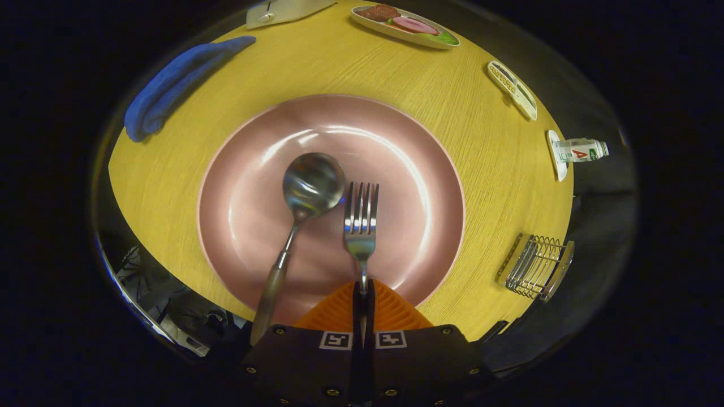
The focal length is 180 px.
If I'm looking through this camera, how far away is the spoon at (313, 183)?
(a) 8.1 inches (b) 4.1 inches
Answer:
(b)
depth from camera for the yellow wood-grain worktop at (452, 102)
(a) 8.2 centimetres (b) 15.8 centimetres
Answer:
(b)
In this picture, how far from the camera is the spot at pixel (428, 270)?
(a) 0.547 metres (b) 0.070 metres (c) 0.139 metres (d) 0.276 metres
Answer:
(c)
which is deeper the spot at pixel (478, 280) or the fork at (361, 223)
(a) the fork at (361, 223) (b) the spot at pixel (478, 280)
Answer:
(b)
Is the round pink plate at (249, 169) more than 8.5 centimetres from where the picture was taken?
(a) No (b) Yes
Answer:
(b)
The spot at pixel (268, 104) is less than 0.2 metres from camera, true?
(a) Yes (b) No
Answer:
(a)
